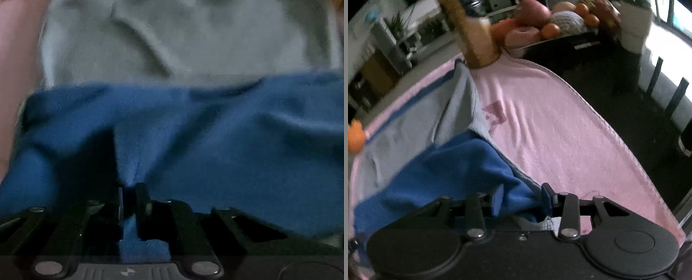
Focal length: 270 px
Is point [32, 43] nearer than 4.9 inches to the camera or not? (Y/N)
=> N
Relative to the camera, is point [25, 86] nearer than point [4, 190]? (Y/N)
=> N
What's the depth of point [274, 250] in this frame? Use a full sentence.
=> From where the picture was taken, point [274, 250] is about 2.7 inches away.
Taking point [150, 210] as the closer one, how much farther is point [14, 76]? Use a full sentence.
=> The difference in camera distance, point [14, 76] minus point [150, 210], is 6.2 inches.
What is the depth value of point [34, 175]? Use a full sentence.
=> From the lens, point [34, 175] is about 6.6 inches away.
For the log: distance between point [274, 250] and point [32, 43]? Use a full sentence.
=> Measured in 3D, the distance from point [274, 250] to point [32, 43] is 14.0 inches.
